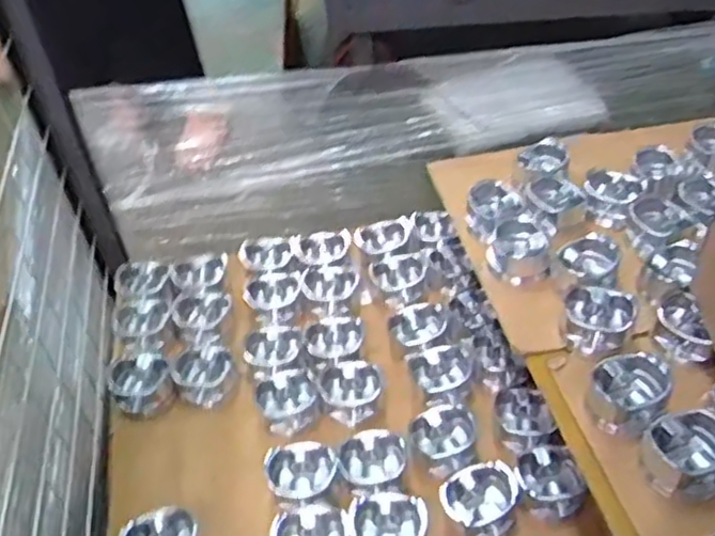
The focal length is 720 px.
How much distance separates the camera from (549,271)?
850 millimetres

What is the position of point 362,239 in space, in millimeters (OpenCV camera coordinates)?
(8, -40, 1026)

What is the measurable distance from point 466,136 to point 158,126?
0.439 m

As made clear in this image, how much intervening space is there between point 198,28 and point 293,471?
7.201 feet

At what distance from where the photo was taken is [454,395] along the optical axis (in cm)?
84.2

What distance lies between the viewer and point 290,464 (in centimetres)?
78.5

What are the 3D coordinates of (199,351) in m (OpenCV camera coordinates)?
(-0.196, 0.104, 0.899)

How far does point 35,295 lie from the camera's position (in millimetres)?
723

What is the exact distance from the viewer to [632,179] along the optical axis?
2.992 feet

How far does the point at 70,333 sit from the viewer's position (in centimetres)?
80.3

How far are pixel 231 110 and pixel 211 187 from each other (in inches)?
5.17

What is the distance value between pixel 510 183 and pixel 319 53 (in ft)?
3.611

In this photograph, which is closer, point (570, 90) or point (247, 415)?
point (247, 415)

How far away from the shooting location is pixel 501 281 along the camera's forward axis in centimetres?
83.4

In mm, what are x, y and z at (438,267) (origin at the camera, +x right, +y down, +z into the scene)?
(111, -1, 980)

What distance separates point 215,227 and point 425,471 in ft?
1.647

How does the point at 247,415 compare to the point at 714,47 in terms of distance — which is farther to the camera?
the point at 714,47

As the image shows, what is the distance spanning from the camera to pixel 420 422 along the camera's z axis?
80.4 centimetres

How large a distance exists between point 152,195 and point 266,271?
0.198 m

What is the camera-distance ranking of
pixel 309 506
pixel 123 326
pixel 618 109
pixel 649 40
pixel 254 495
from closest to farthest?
pixel 309 506, pixel 254 495, pixel 123 326, pixel 649 40, pixel 618 109

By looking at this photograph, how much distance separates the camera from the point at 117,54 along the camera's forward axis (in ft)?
4.768

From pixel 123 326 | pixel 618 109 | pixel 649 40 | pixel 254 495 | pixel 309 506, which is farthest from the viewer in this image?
pixel 618 109

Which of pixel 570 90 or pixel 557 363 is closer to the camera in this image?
pixel 557 363
